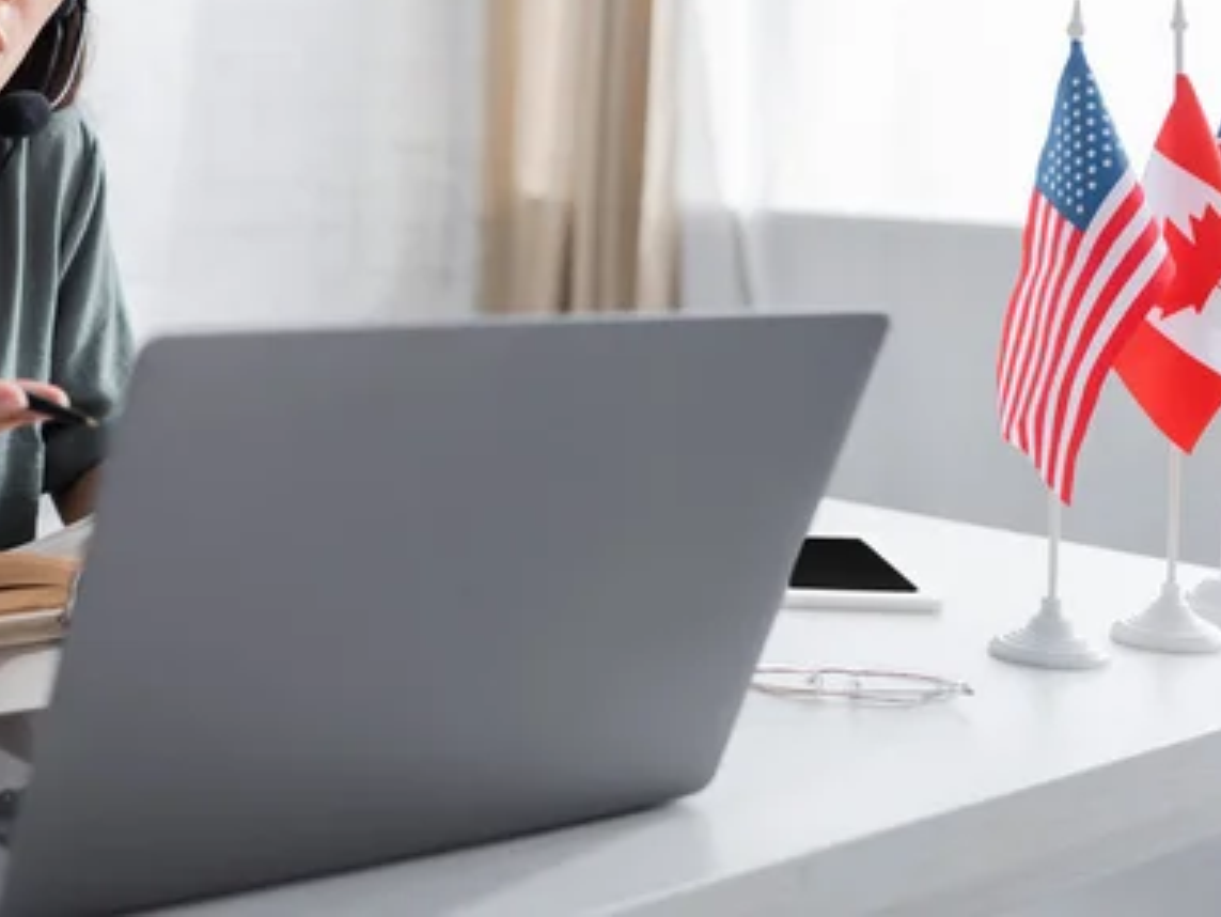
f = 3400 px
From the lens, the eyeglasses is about 1.85m away.
